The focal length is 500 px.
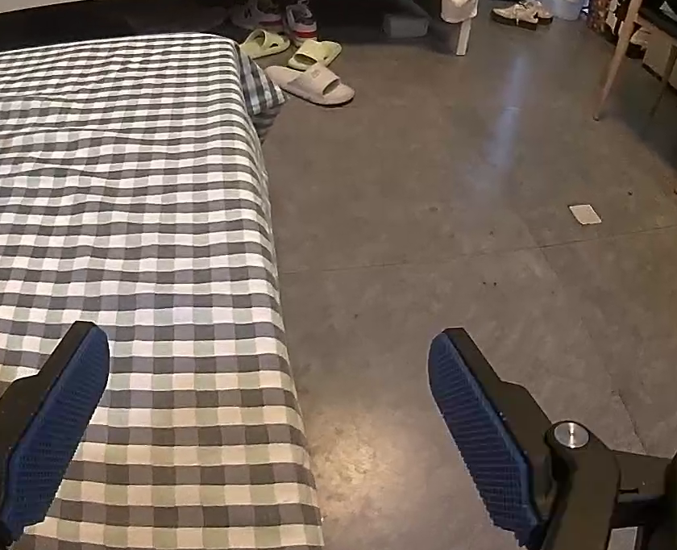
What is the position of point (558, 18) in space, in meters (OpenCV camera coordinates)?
(1.283, -1.350, 2.316)

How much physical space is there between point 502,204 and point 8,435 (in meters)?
1.20

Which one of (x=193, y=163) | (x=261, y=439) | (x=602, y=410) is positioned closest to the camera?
(x=261, y=439)

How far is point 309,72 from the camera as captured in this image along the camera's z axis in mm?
1381

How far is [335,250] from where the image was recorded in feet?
3.30

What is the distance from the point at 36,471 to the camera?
0.07m

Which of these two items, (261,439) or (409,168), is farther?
(409,168)

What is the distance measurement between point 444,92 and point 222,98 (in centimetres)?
128.1

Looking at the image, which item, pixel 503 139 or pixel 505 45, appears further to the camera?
pixel 505 45

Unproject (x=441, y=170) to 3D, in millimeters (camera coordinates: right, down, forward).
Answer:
(264, -257, 1223)

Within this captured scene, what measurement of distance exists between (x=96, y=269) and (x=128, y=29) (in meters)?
1.72

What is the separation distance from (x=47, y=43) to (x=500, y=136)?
1643 millimetres

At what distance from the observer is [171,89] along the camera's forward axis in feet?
1.29

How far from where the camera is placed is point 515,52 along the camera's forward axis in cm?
184.7

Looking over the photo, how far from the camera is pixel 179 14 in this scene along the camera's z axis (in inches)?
64.29

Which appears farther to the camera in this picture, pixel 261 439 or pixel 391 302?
pixel 391 302

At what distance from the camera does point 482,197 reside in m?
1.17

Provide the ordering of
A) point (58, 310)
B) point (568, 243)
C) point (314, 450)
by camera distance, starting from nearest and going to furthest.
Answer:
point (58, 310)
point (314, 450)
point (568, 243)

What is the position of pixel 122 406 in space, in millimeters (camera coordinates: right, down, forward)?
(-95, 63, 206)

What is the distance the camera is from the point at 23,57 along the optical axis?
0.42 meters

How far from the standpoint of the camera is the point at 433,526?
0.67 metres

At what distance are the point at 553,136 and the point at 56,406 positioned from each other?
5.177 feet

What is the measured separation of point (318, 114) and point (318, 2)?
2.456 ft
